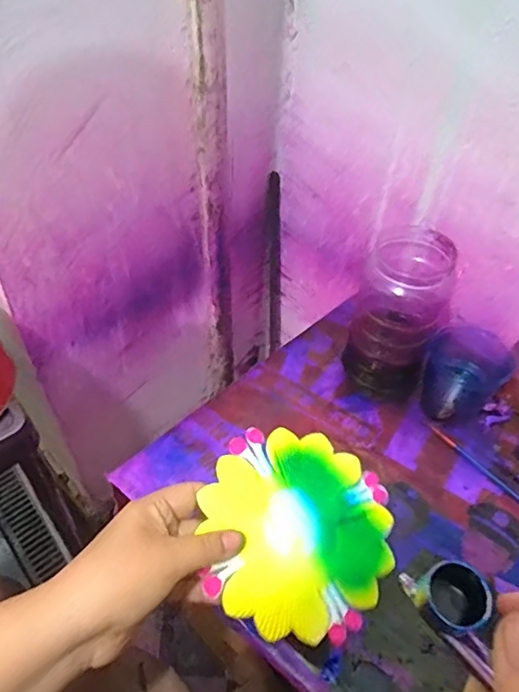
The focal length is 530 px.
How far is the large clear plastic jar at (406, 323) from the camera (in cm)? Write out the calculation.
Edges: (424, 228), (377, 397)
Actual size ≈ 16.9 cm
Apparent size = √((424 − 377)² + (397 − 228)²) = 175 px
Distance from the camera = focal length × actual size ÷ apparent size = 530 × 16.9 ÷ 175 = 51.2 cm
